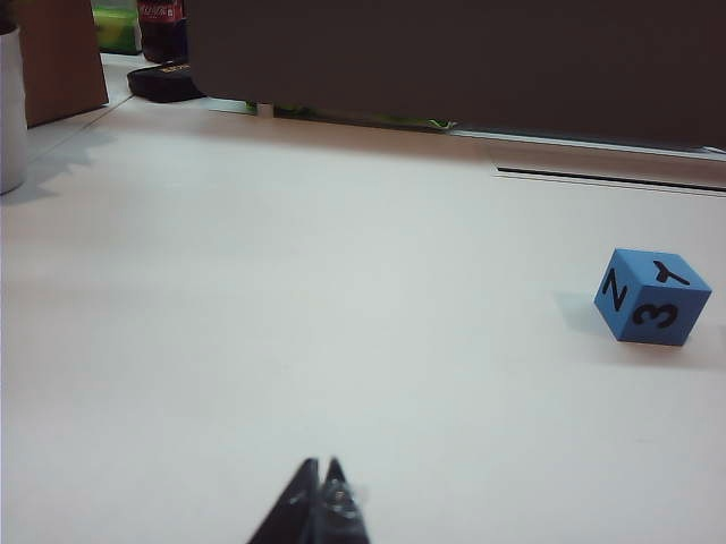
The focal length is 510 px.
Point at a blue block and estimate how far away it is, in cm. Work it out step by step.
Location: (651, 297)
Opposite edges: (648, 343), (656, 253)
Size in the image = √((656 − 648)² + (343 − 253)²) = 90 px
Real size ≈ 6.7 cm
Distance from the camera = focal length × real size / size in the image = 510 × 6.7 / 90 = 38.0 cm
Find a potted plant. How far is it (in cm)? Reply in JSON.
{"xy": [14, 129], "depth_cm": 45.2}
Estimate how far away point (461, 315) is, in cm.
38.3
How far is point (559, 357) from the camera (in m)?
0.354
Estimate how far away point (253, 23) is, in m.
0.667
